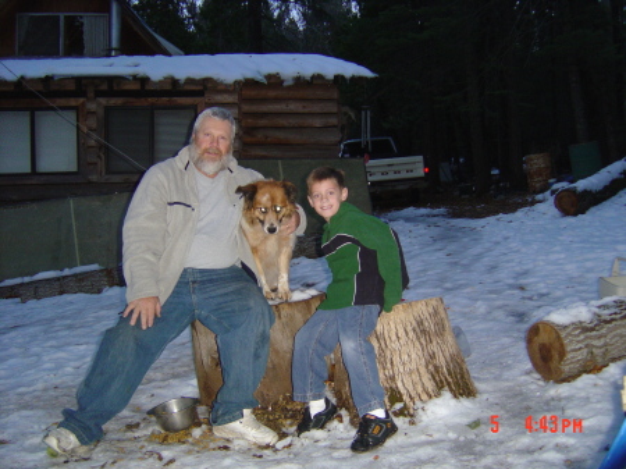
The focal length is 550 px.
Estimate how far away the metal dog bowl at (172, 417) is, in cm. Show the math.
Edges: (147, 414), (197, 400)
Physical size ≈ 33.7 cm
Size in pixels = √((197 - 147)² + (414 - 400)²) = 52 px
Distance from the camera = focal length · physical size / size in pixels = 550 · 33.7 / 52 = 356.4 cm
